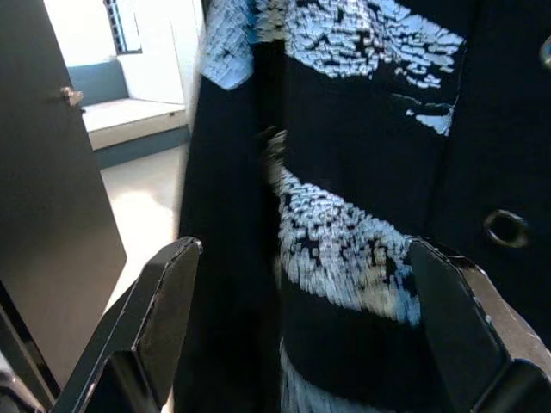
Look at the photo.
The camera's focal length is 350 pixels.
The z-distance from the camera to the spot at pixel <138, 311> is 7.5 cm.
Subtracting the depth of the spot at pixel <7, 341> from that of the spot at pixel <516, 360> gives -81.6 cm.
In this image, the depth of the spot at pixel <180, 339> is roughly 9.1 cm.
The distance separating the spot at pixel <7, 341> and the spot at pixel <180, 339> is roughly 107.9 cm.
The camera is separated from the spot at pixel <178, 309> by 8.9 cm.
